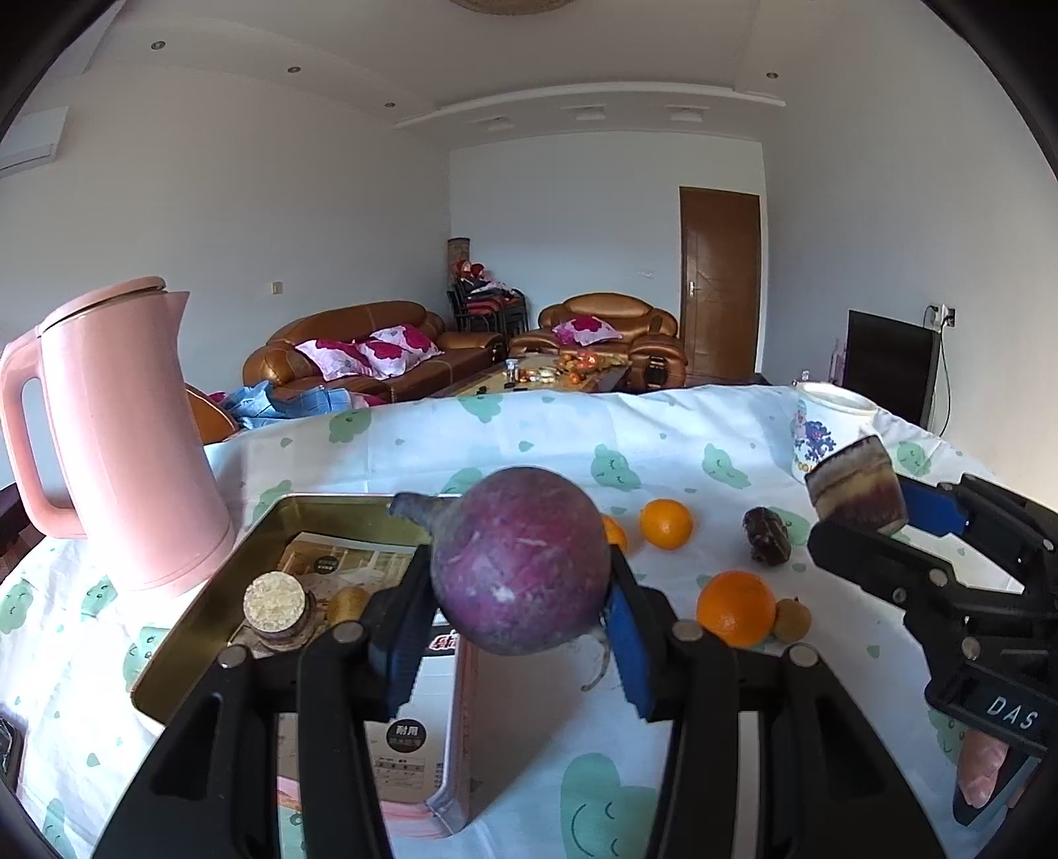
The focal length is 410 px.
Query: To get the dark wrinkled fruit near [766, 529] over to the beet-like fruit near [520, 561], would it have to go right or left in the image?
1) left
2) right
Result: 1
Query: quick depth q: does the dark wrinkled fruit near [766, 529] need to go farther from the cam or closer to the cam to get to the beet-like fruit near [520, 561]?
1) farther
2) closer
Result: 2
Query: Is the beet-like fruit near [520, 561] under 6 cm wide?
1) Yes
2) No
Result: 1
